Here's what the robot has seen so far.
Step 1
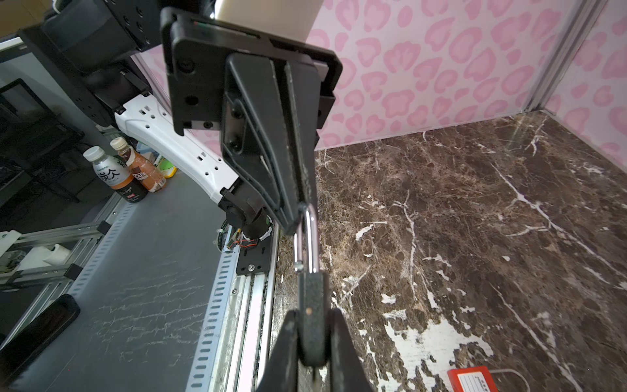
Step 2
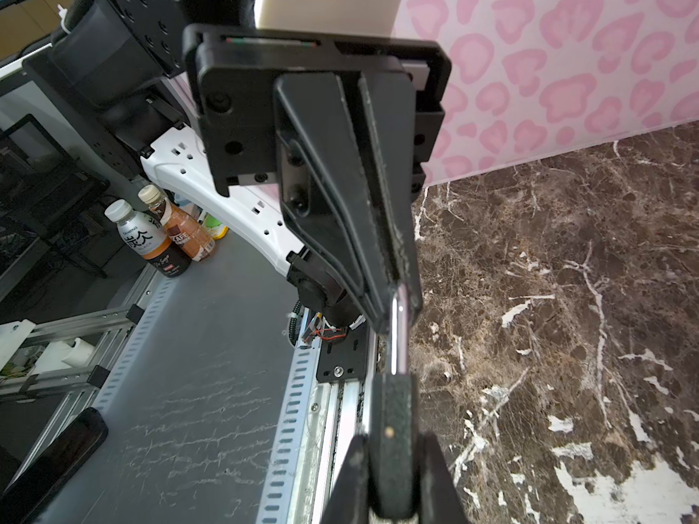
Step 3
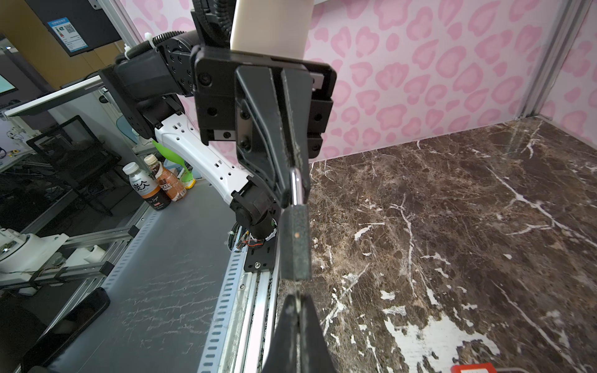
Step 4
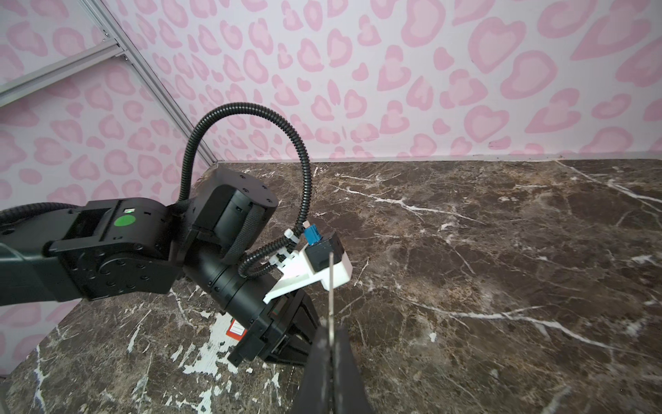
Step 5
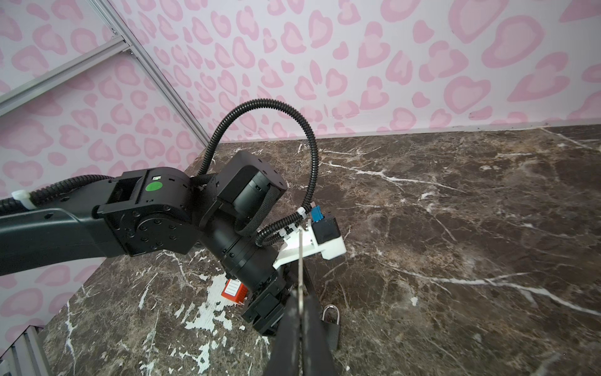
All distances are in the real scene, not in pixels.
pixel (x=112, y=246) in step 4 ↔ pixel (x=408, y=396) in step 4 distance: 33.2 cm
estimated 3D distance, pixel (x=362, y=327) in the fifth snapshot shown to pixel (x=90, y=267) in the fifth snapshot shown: 83.4 cm
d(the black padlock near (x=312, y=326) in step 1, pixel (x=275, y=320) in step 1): 35.4 cm
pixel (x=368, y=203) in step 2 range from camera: 10.6 cm
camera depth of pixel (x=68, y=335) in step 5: 49.3 cm
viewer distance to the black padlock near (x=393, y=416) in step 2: 8.1 cm
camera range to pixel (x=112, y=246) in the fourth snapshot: 18.3 cm
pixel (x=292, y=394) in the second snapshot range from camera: 48.0 cm
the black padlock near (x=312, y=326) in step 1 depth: 7.7 cm
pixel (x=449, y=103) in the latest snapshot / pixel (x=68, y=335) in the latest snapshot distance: 99.2 cm
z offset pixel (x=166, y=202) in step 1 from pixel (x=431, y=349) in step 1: 32.6 cm
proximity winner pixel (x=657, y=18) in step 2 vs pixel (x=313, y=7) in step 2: Pixel (x=313, y=7) in step 2
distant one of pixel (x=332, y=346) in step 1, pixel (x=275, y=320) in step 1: Pixel (x=275, y=320) in step 1
